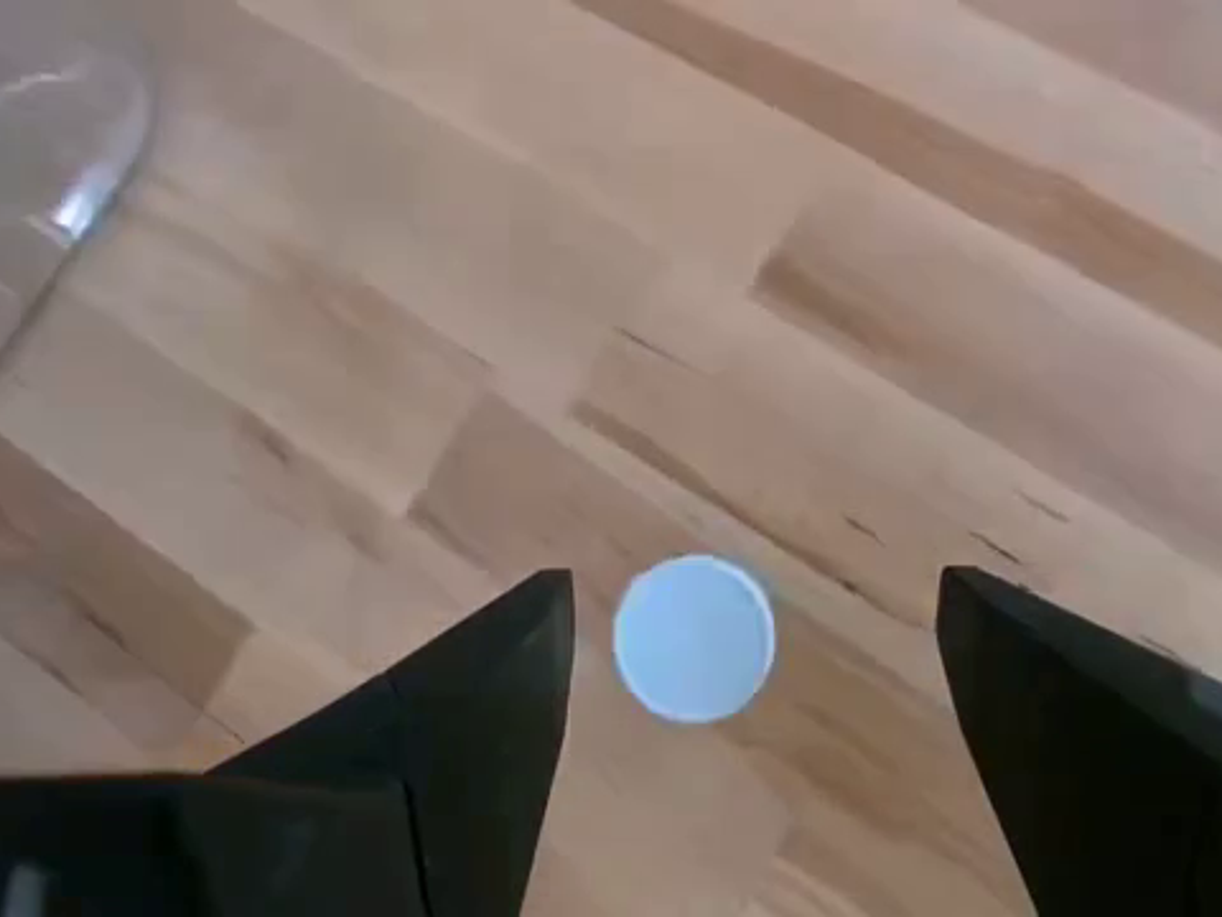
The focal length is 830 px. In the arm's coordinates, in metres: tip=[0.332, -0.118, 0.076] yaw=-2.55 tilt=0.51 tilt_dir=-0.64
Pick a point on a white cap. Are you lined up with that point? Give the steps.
White cap: at (691, 615)
Where the gripper would land: (800, 582)
Gap right in the image ≈ -0.014 m
Gap up in the image ≈ -0.004 m
Image right, in the arm's axes = (cos(yaw), sin(yaw)) = (cos(-2.55), sin(-2.55)) = (-0.830, -0.558)
Image up, in the arm's axes = (-sin(yaw), cos(yaw)) = (0.558, -0.830)
Move = gap right × image right + gap up × image up = -0.014 × (-0.830, -0.558) + (-0.004) × (0.558, -0.830) = (0.009, 0.011) m
Target = tip + move = (0.332, -0.118) + (0.009, 0.011) = (0.341, -0.107) m
Distance to move = √(0.009² + 0.011²) = 0.014 m
Lined up (within 0.02 m)? 0.014 < 0.02, so yes
